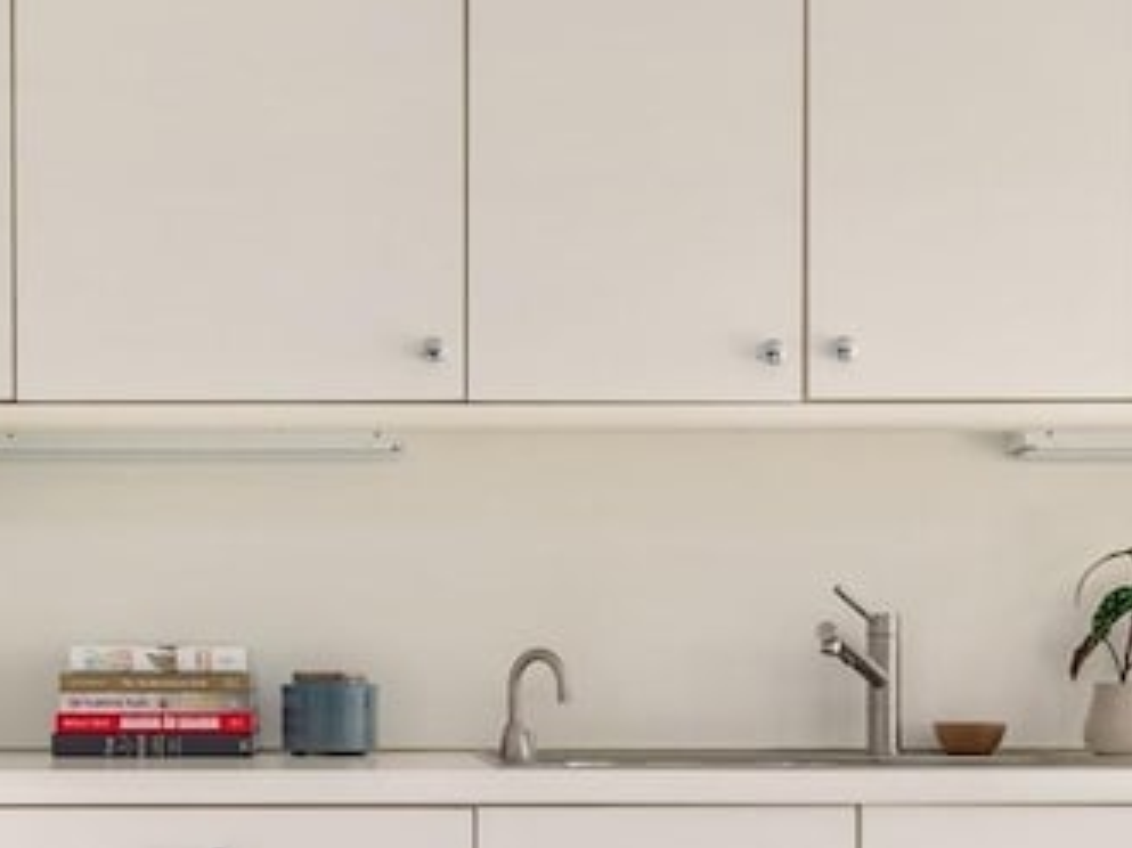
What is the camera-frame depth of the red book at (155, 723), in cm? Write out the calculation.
Edges: (52, 722), (257, 722)
Real size parallel to the image plane ~ 27.8 cm
Size in the image = 257 - 52 = 205 px
Focal length ~ 1960 px
Depth = focal length * real size / size in the image = 1960 * 27.8 / 205 = 265.8 cm
